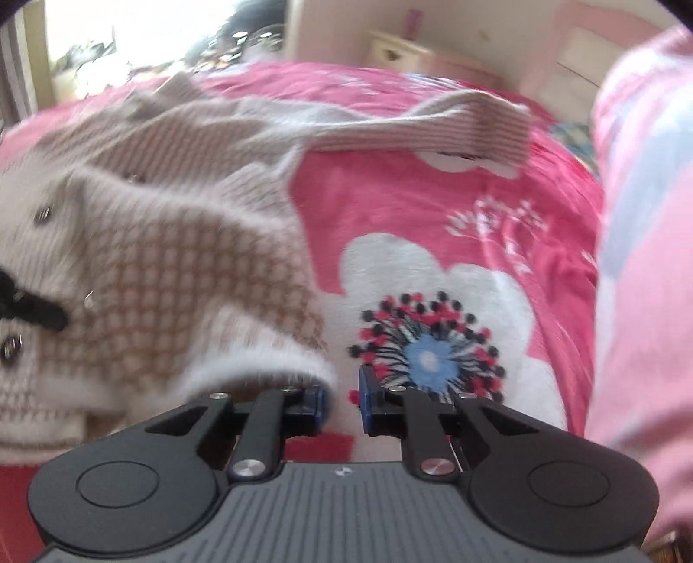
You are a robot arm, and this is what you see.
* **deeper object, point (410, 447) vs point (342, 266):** point (342, 266)
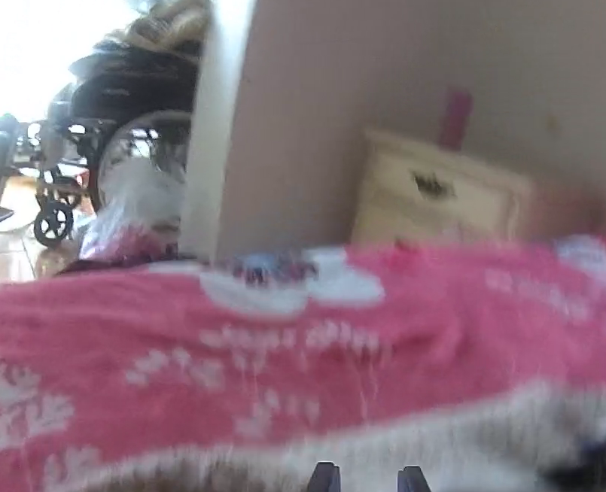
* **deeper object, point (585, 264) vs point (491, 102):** point (491, 102)
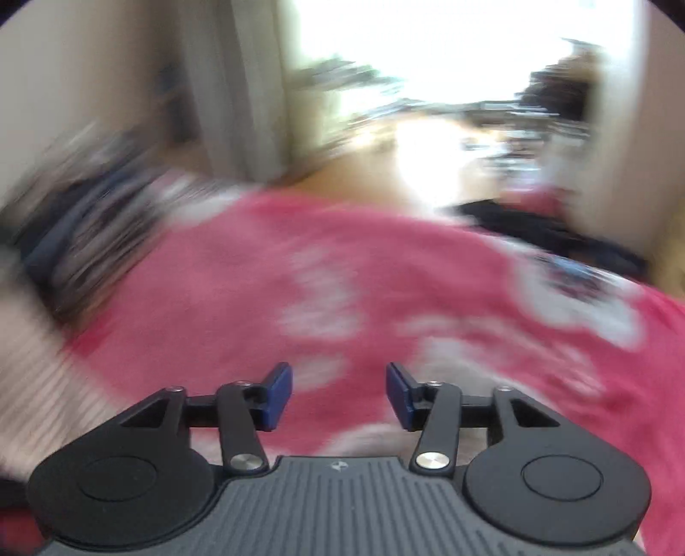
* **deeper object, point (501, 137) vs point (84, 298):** point (501, 137)
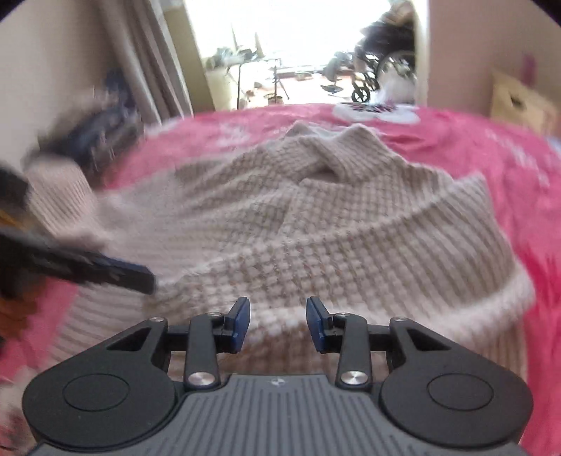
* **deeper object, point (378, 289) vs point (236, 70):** point (236, 70)
